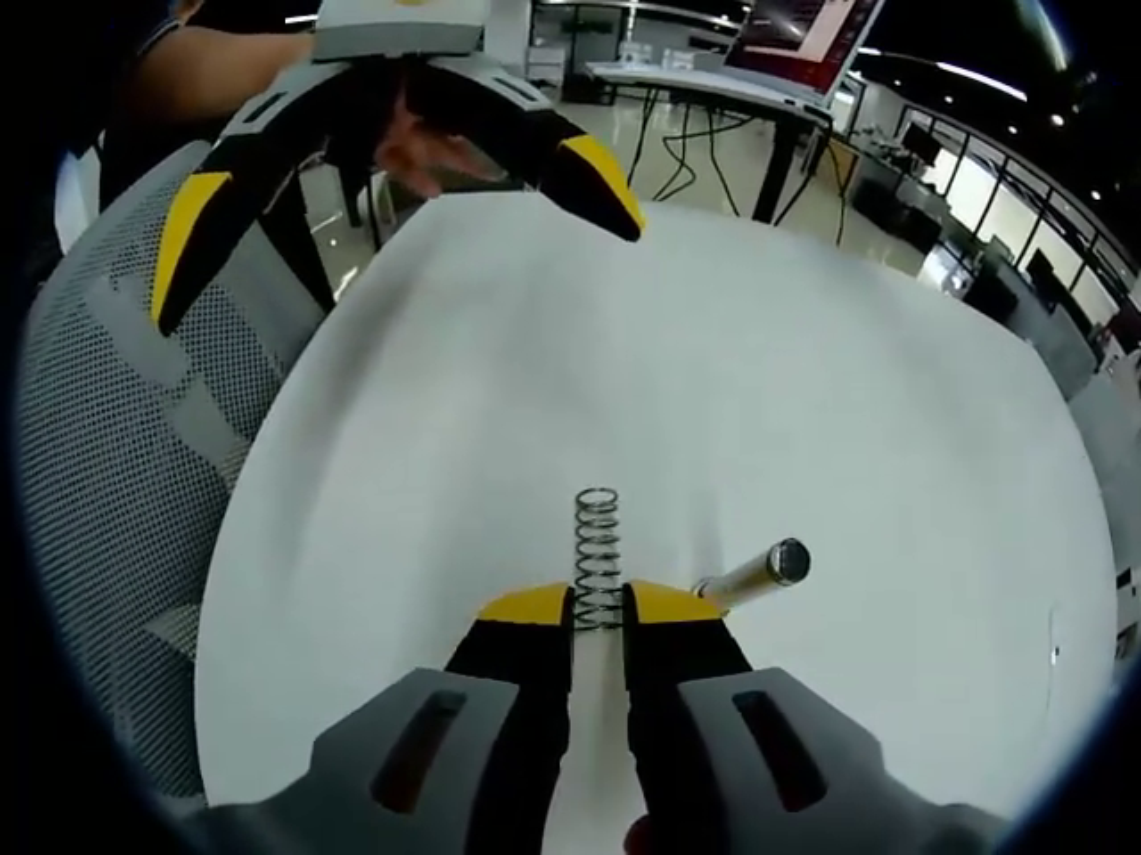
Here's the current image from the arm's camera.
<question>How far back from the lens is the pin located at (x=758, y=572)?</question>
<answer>7.8 centimeters.</answer>
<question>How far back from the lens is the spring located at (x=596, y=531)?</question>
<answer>13.5 centimeters.</answer>
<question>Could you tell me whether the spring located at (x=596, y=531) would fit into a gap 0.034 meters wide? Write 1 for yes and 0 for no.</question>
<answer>1</answer>
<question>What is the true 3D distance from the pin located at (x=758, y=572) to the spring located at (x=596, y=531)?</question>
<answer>6.8 centimeters.</answer>
